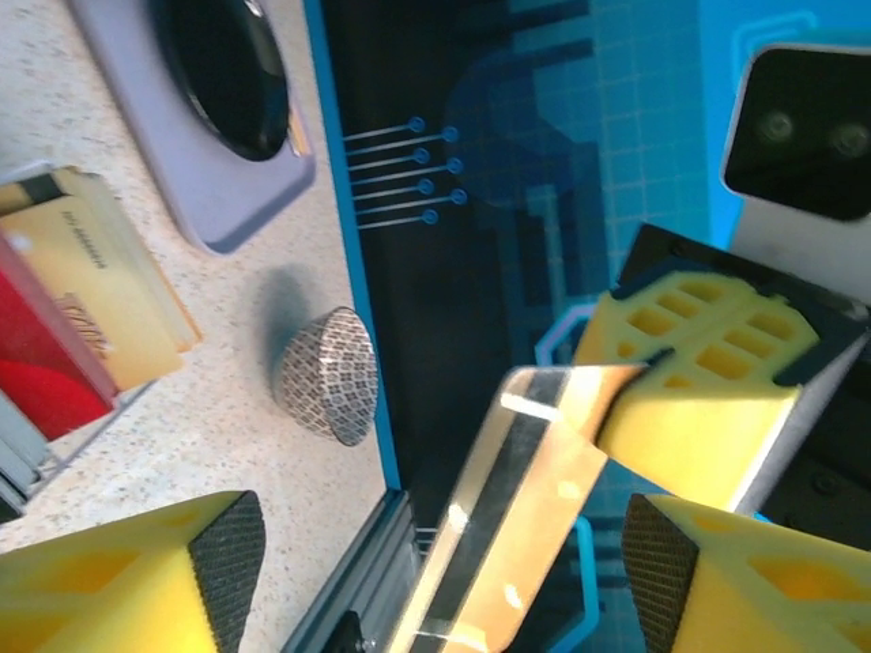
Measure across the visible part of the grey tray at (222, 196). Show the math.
Actual size ≈ 17.4 cm
Edge pixels: (90, 46), (271, 218)
Apparent size = √((271 - 90)² + (218 - 46)²) = 250 px
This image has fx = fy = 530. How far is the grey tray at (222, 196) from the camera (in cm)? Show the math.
Distance = focal length · actual size / apparent size = 530 · 17.4 / 250 = 36.9 cm
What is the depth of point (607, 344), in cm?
12.4
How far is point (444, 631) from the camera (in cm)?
10.9
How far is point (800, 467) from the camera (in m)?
0.152
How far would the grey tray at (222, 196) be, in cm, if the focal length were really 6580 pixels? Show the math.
Distance = focal length · actual size / apparent size = 6580 · 17.4 / 250 = 458.0 cm
